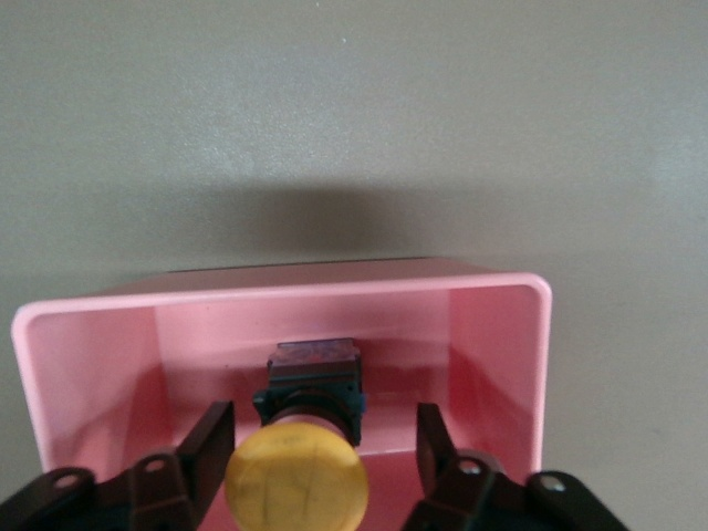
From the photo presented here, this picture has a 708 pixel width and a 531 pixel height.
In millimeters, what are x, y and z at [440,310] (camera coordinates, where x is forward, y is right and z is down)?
(190, 37, 19)

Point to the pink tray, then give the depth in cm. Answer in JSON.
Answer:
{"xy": [499, 332], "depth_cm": 14.8}

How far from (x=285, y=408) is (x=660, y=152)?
0.193 metres

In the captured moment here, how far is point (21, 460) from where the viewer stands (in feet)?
0.611

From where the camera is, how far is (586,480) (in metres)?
0.218

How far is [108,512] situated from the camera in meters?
0.102

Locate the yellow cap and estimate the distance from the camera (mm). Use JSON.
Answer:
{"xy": [297, 487], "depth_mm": 109}

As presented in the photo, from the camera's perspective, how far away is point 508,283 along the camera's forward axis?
0.122 metres

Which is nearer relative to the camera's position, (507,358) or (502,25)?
(507,358)

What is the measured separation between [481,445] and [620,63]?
17.0 cm

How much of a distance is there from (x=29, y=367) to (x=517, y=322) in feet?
0.452

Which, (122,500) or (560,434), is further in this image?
(560,434)

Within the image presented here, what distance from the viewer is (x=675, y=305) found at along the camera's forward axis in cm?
20.5

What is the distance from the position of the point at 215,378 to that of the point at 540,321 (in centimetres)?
13.5

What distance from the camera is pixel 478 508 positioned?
0.314 ft

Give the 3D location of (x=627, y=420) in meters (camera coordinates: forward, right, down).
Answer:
(0.214, 0.137, 0.078)

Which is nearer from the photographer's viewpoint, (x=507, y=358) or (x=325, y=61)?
(x=507, y=358)

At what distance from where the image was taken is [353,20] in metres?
0.167

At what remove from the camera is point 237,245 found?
0.584 ft
